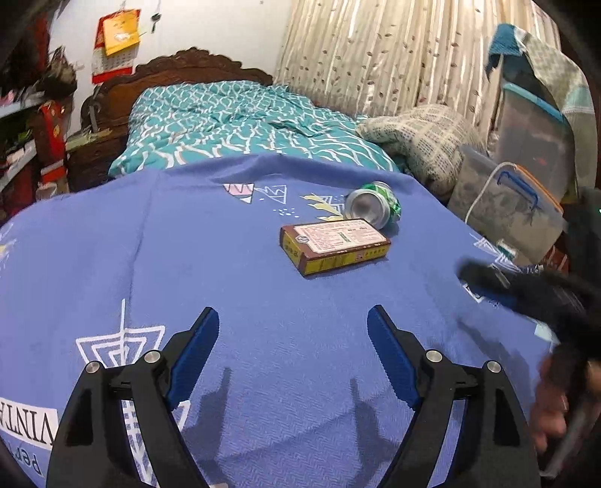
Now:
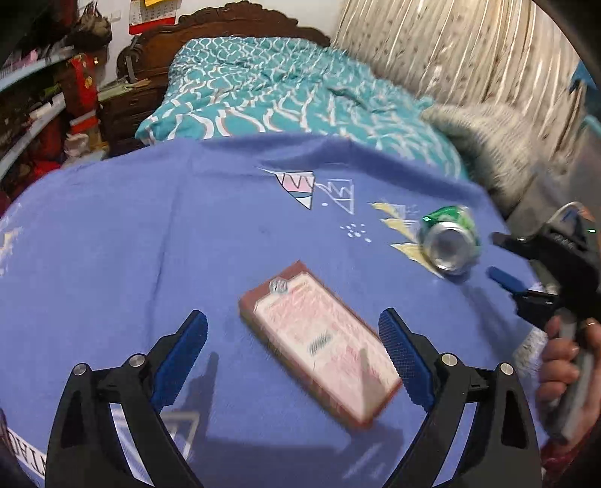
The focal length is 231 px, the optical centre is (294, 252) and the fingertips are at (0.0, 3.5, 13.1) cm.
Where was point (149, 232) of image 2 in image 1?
[123, 240]
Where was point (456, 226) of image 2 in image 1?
[369, 191]
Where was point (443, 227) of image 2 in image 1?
[358, 193]
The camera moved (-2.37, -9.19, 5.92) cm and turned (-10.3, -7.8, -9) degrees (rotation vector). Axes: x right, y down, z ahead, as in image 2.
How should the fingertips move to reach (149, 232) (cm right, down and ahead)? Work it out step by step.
In image 1: (123, 240)
Lens distortion: too large to triangulate
Depth by eye ≈ 20.2 cm
Right of the camera ≈ -14.9 cm
Down from the camera ≈ -2.0 cm
Offset = (right, down, depth) − fingertips = (-14.9, -2.0, 20.2) − (0.0, 3.5, 13.1) = (-14.9, -5.5, 7.1) cm
Is that point where the fingertips would close? no
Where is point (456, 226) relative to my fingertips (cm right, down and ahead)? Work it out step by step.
In image 1: (369, 191)
Lens distortion: noticeable, but triangulation still works here
Corrected for the turn = (369, 191) rotated by (10.3, 7.8, 9) degrees = (425, 156)
Parallax in y = 156 − 226 = -70 px
Pixels from centre = 156 − 252 = -96 px
Depth = (focal length × move down − pixels from centre × move ahead) / parallax = (231 × (-9.19) − (-96) × 5.92) / (-70) = (-2122.89 − (-568.32)) / (-70) = -1554.57 / (-70) = 22.2 cm
Right of the camera ≈ 19.1 cm
Down from the camera ≈ -3.0 cm
Offset = (right, down, depth) − fingertips = (19.1, -3.0, 22.2) − (0.0, 3.5, 13.1) = (19.1, -6.5, 9.1) cm
Is that point where the fingertips would close? no
